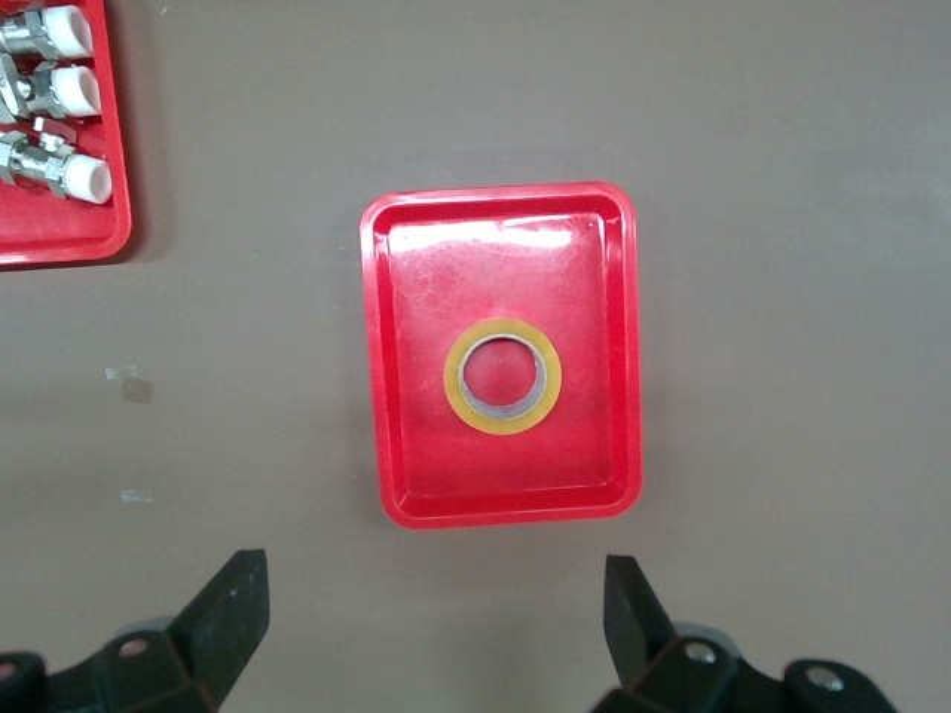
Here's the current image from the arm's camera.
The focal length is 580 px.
Not the length, the width: how wide is the tape at 510,419? Reply in plain English. From the image, the width of the tape at 510,419 is estimated at 112 mm.
What's the distance to the tape at 510,419 from the camera position? Reply in plain English. Along the camera's viewing axis, the tape at 510,419 is 550 mm out.
